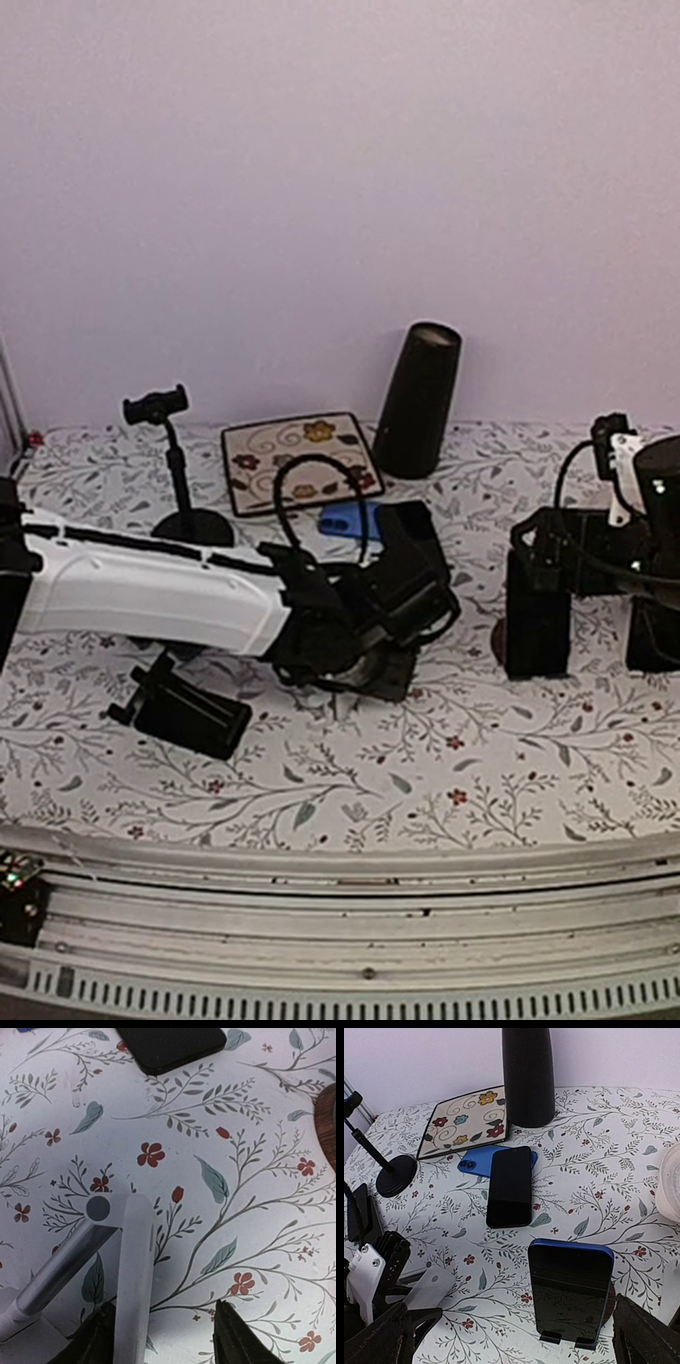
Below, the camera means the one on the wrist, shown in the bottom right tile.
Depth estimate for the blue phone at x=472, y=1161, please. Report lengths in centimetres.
44.6 centimetres
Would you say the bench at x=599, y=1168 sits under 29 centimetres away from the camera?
no
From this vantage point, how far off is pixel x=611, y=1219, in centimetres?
31.7 centimetres
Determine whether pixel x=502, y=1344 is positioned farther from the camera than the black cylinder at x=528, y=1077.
no
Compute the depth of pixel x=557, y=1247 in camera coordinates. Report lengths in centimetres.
17.9 centimetres
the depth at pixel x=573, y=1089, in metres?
0.505 metres
